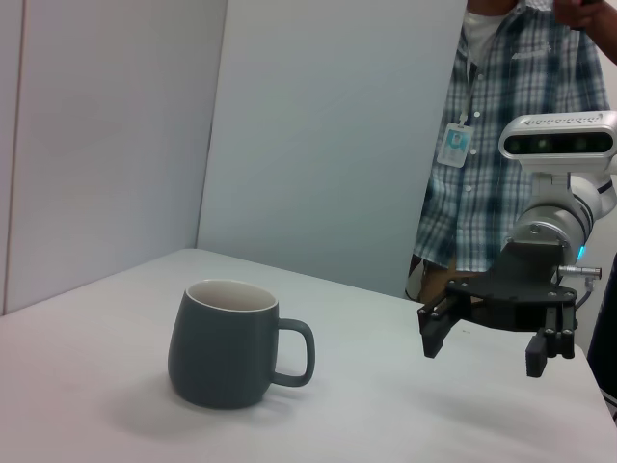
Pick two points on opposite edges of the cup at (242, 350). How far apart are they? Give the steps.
Real size ≈ 11.2 cm
Edges: (233, 408), (253, 285)
Size in the image = √((253 - 233)² + (408 - 285)²) = 125 px
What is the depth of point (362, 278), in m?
0.998
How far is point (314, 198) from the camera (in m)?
0.960
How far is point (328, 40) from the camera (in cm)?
90.6
